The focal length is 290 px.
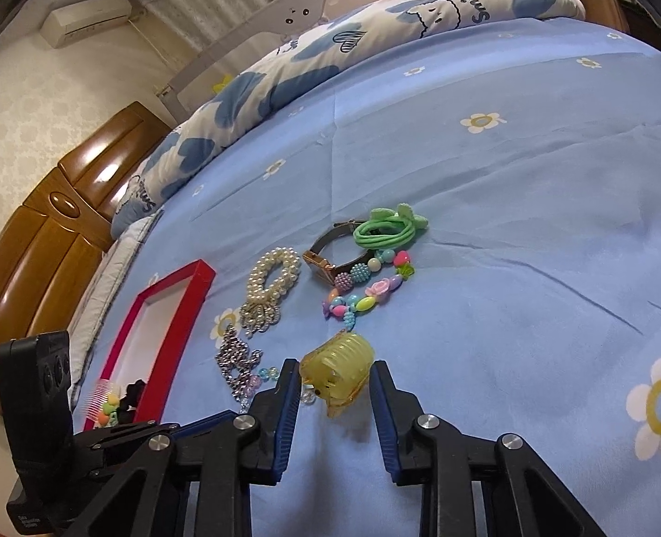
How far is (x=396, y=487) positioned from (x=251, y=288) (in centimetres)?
20.5

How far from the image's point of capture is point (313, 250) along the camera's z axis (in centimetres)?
24.6

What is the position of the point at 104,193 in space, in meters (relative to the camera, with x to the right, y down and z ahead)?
(-1.075, -0.391, 1.026)

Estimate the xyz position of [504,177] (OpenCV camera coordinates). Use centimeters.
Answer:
(13.6, -7.5, 19.0)

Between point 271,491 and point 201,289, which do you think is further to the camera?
point 201,289

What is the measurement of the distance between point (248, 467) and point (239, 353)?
0.173 m

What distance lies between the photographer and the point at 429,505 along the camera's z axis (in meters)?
0.044

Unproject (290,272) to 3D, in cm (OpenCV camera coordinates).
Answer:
(-3.4, 0.3, 24.5)

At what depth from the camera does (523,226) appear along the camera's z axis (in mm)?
155

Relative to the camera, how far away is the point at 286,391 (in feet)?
0.304

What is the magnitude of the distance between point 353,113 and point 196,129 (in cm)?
64.2

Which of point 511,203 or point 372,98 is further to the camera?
point 372,98

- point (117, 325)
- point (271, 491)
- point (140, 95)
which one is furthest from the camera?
point (140, 95)

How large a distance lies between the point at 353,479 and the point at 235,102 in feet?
3.162

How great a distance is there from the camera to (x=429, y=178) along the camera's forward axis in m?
0.235

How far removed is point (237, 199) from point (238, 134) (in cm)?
48.9

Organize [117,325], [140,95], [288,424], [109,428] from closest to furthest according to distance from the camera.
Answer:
[288,424] → [109,428] → [117,325] → [140,95]

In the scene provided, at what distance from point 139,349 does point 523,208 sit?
0.488 meters

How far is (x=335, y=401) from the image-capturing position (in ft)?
0.384

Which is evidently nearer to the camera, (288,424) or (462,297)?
(288,424)

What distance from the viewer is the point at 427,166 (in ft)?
0.811

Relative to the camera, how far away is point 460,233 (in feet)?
0.595

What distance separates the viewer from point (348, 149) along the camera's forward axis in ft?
1.155
